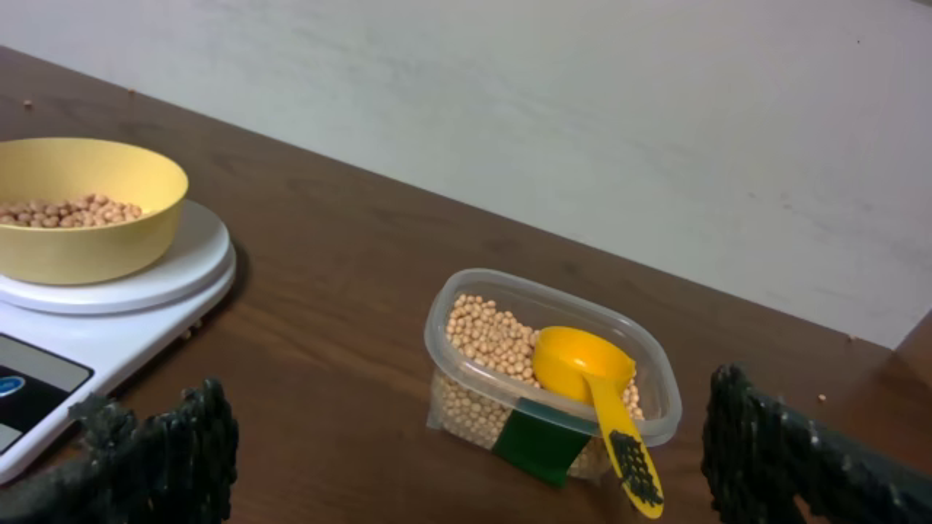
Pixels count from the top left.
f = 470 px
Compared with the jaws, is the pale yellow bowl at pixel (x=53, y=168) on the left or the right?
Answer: Left
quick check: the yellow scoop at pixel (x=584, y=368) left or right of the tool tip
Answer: Right
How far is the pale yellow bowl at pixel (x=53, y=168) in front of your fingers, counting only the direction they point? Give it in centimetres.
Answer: 23.3 centimetres
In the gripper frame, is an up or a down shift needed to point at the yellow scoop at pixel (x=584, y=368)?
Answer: Down
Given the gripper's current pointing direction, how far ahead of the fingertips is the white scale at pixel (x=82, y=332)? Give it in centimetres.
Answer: 14.8 centimetres
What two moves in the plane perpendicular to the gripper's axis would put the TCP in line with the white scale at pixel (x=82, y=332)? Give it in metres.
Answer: Left: 0.214 metres, down: 0.075 metres
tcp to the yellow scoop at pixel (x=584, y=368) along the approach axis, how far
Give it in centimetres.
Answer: 17.1 centimetres
